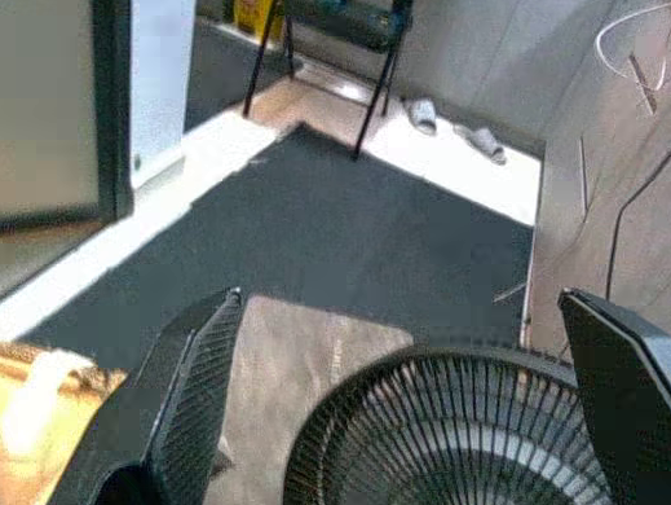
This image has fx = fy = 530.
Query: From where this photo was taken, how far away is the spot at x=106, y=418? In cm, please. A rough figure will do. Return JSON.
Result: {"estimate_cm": 7}
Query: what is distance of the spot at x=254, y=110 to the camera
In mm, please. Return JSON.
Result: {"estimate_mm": 1589}
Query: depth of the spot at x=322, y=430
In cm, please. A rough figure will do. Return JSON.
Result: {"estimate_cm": 40}
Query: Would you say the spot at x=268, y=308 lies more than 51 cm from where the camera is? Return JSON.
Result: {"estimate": true}
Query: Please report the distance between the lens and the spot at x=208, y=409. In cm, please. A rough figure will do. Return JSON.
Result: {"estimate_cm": 9}
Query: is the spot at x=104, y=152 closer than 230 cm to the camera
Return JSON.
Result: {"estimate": true}
